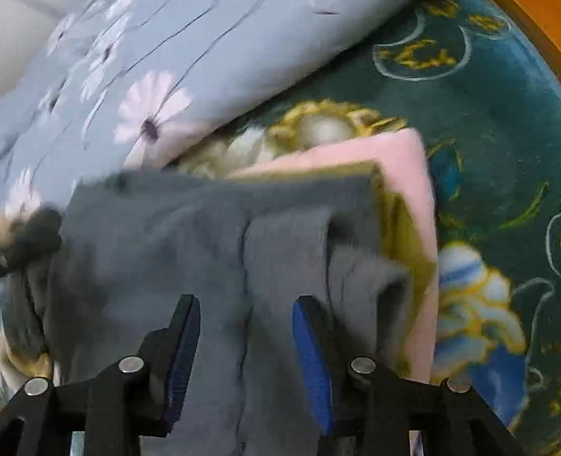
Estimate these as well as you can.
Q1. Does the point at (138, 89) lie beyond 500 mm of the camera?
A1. No

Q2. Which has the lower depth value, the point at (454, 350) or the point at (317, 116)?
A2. The point at (454, 350)

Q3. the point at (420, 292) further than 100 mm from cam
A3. Yes

